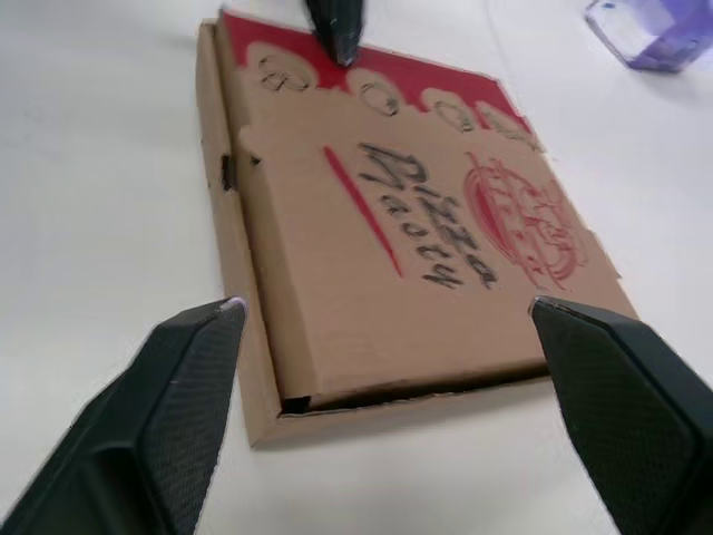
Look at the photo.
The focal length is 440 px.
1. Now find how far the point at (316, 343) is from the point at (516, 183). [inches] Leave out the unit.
5.9
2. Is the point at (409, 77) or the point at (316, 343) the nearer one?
point at (316, 343)
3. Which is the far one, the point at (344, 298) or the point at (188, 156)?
point at (188, 156)
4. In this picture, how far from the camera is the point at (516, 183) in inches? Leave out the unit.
8.8
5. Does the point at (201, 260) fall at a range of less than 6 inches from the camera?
No
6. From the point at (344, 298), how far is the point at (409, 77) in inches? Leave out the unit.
5.8
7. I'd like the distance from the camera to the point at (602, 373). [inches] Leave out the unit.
2.9
